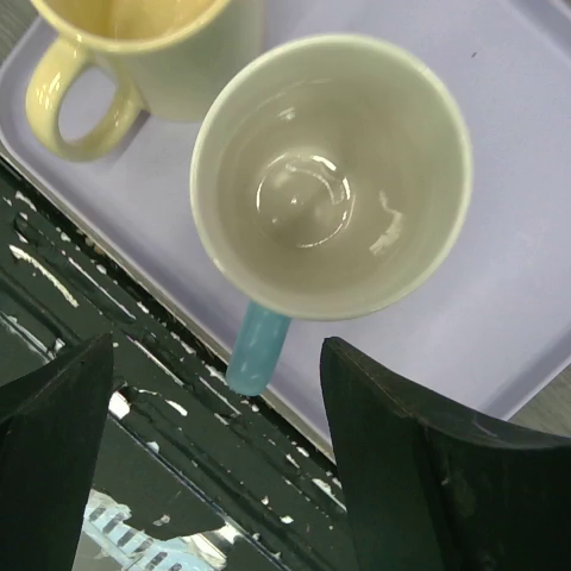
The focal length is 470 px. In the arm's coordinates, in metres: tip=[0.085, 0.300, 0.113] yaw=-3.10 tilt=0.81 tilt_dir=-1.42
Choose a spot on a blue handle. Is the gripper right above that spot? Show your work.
Blue handle: pixel (258, 350)
Going straight down, the gripper lands at: (239, 311)
Offset right in the image ≈ 0.014 m
Offset up in the image ≈ -0.003 m
Image right, in the arm's axes = (cos(yaw), sin(yaw)) = (cos(-3.10), sin(-3.10)) = (-0.999, -0.042)
Image up, in the arm's axes = (-sin(yaw), cos(yaw)) = (0.042, -0.999)
Move = offset right × image right + offset up × image up = 0.014 × (-0.999, -0.042) + (-0.003) × (0.042, -0.999) = (-0.014, 0.002) m
Target = tip + move = (0.085, 0.300) + (-0.014, 0.002) = (0.071, 0.302) m
Length of the move = √((-0.014)² + 0.002²) = 0.014 m
Lined up (within 0.02 m)? 0.014 < 0.02, so yes
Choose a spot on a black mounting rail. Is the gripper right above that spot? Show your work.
Black mounting rail: pixel (26, 274)
Going straight down, the gripper lands at: (239, 311)
Offset right in the image ≈ -0.118 m
Offset up in the image ≈ 0.019 m
Image right, in the arm's axes = (cos(yaw), sin(yaw)) = (cos(-3.10), sin(-3.10)) = (-0.999, -0.042)
Image up, in the arm's axes = (-sin(yaw), cos(yaw)) = (0.042, -0.999)
Move = offset right × image right + offset up × image up = -0.118 × (-0.999, -0.042) + 0.019 × (0.042, -0.999) = (0.119, -0.014) m
Target = tip + move = (0.085, 0.300) + (0.119, -0.014) = (0.204, 0.286) m
Length of the move = √(0.119² + (-0.014)²) = 0.120 m
Lined up (within 0.02 m)? 0.120 ≥ 0.02, so no
